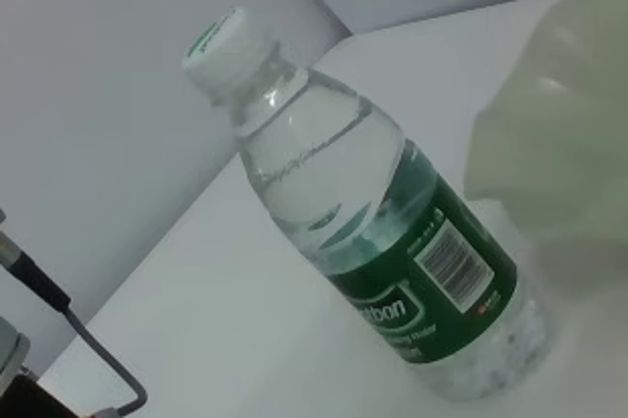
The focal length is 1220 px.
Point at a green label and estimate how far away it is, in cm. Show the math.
Pixel: (440, 287)
Edges: (377, 330), (486, 233)
Size in the image = √((486 - 377)² + (330 - 233)²) = 146 px
Physical size ≈ 5.5 cm
Distance = focal length × physical size / size in the image = 1220 × 5.5 / 146 = 46.0 cm
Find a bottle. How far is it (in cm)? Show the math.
Pixel: (345, 187)
Edges: (205, 31), (521, 377)
Size in the image = √((521 - 205)² + (377 - 31)²) = 469 px
Physical size ≈ 18.0 cm
Distance = focal length × physical size / size in the image = 1220 × 18.0 / 469 = 46.8 cm
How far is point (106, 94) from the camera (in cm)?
89.1
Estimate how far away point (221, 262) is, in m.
0.793
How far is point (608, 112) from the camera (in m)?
0.530
